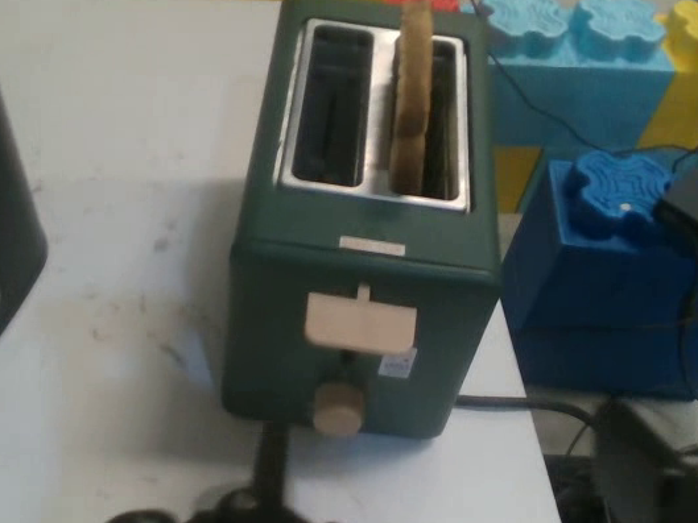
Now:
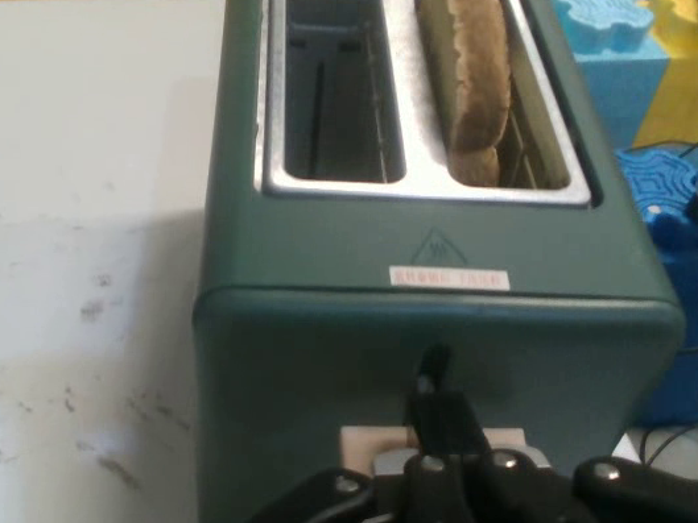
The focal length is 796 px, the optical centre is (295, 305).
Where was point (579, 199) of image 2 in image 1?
[461, 206]
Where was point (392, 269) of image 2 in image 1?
[341, 237]
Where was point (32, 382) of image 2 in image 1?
[119, 289]
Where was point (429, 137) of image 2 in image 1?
[381, 160]
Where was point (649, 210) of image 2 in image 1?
[621, 207]
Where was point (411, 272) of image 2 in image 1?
[351, 240]
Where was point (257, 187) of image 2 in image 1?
[274, 182]
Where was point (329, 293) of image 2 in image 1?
[305, 247]
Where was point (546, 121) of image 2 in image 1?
[457, 156]
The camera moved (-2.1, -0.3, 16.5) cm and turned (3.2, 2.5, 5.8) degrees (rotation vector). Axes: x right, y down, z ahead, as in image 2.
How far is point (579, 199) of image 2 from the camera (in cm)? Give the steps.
In image 1: (461, 206)
Lens distortion: small
With the camera's turn undone = (461, 206) rotated by (-3.2, -2.5, -5.8) degrees = (416, 237)
Shift in x = 416 - 579 = -163 px
Pixels from centre = 416 - 295 = 121 px
Depth = (focal length * move right - pixels from centre * move ahead) / shift = (796 * (-2.1) - 121 * 16.5) / (-163) = (-1671.6 - 1996.5) / (-163) = -3668.1 / (-163) = 22.5 cm
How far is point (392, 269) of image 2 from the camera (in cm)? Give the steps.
In image 1: (341, 237)
Lens distortion: small
With the camera's turn undone = (341, 237) rotated by (-3.2, -2.5, -5.8) degrees = (301, 279)
Shift in x = 301 - 392 = -91 px
Pixels from centre = 301 - 295 = 6 px
Depth = (focal length * move right - pixels from centre * move ahead) / shift = (796 * (-2.1) - 6 * 16.5) / (-91) = (-1671.6 - 99) / (-91) = -1770.6 / (-91) = 19.5 cm
